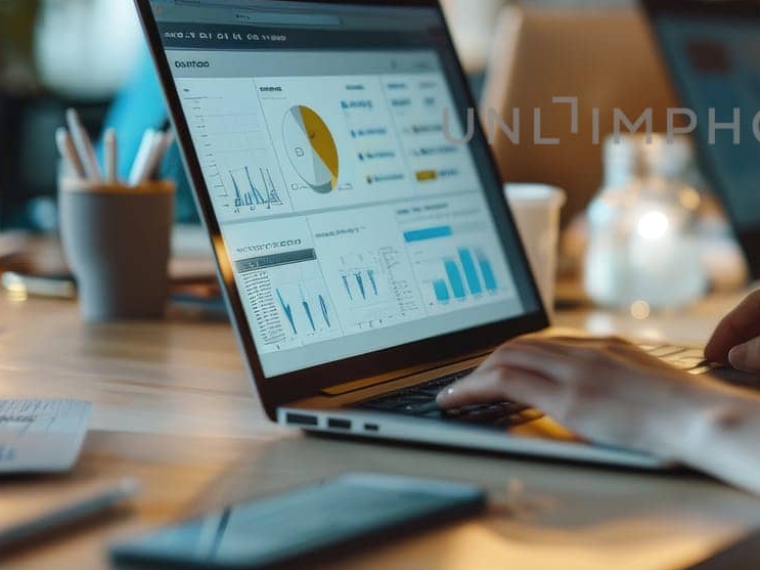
**Question:** Based on this photo, what's the distance between the smartphone on table at (x=302, y=524) and the white ceramic pencil cup at (x=118, y=247)? Report lengths in centimetres. Answer in JSON.
**Answer:** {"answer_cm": 48.5}

**Question:** distance camera the open laptop at (x=354, y=206)
Report lengths in centimetres. Answer in JSON.
**Answer:** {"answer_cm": 106.7}

**Question:** More than 200 cm between the camera and the white ceramic pencil cup at (x=118, y=247)? Answer in JSON.
**Answer:** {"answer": false}

**Question:** Determine whether the smartphone on table at (x=302, y=524) is positioned at a distance of less than 200 cm from the camera. Answer in JSON.
**Answer:** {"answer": true}

**Question:** What's the camera depth reading for the spot at pixel (x=353, y=1)? Report lengths in centimetres. Answer in JSON.
**Answer:** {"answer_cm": 113.3}

**Question:** Tell me the distance between the open laptop at (x=354, y=206) and the spot at pixel (x=216, y=39). Report lengths in centimetres. Answer in JSON.
**Answer:** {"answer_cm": 10.3}

